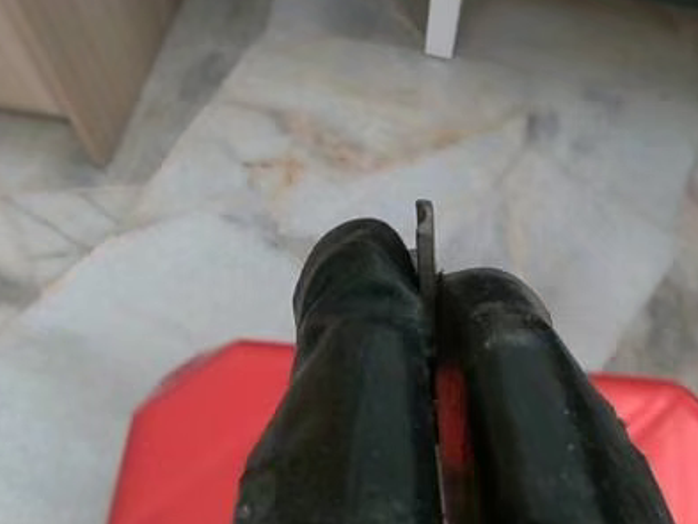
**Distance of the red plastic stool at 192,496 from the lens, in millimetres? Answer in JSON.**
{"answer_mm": 277}

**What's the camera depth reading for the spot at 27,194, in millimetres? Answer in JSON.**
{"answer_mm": 884}

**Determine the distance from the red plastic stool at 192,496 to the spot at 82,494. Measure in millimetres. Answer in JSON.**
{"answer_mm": 499}

